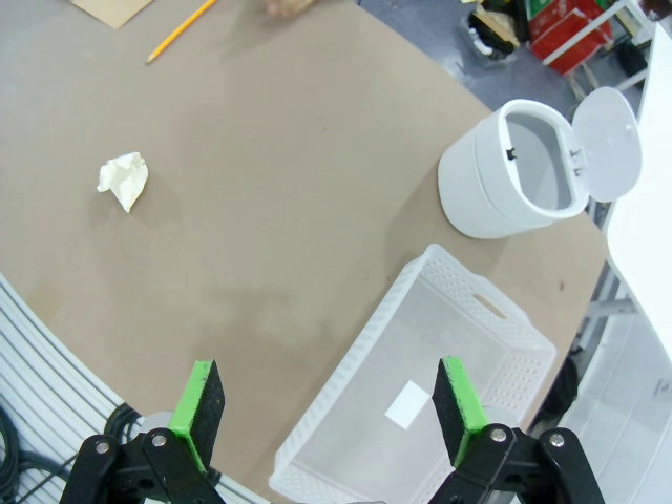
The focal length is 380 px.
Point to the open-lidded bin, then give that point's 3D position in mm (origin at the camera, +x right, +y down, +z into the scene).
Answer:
[474,193], at (151, -74, 398)

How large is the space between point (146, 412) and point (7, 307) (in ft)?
1.12

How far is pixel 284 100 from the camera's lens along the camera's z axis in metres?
0.43

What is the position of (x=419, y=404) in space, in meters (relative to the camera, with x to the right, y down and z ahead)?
(0.099, 0.171, 0.428)

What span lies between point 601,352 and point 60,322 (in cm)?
191.2

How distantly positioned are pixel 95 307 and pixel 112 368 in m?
0.07

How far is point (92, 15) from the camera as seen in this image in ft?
1.26

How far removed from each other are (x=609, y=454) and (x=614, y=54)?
2.73 metres

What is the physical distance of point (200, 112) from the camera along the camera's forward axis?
409 mm

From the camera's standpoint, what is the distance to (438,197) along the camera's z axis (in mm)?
468

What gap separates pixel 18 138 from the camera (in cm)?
34.7

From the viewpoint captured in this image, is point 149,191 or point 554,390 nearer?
point 149,191

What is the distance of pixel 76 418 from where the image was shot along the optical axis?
450 mm

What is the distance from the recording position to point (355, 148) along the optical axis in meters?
0.45

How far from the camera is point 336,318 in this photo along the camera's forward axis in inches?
16.48

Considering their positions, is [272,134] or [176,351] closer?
[176,351]

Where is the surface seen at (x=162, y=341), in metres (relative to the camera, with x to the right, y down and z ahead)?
(-0.185, 0.085, 0.371)

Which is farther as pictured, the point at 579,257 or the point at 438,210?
the point at 579,257
